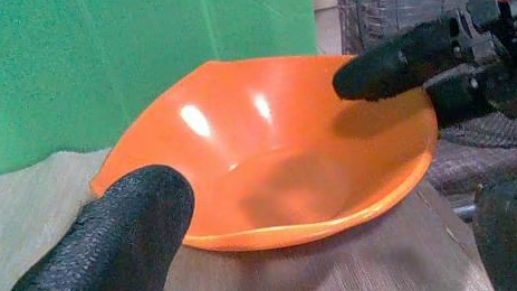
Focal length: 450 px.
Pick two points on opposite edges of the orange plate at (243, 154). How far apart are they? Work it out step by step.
True size ~ 18.1 cm
Endpoints: (103, 165), (436, 141)
Size in pixels = sqrt((436 - 103)**2 + (165 - 141)**2) = 334 px
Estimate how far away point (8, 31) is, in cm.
31.8
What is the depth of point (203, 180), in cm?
30.3
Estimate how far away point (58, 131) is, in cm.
36.4
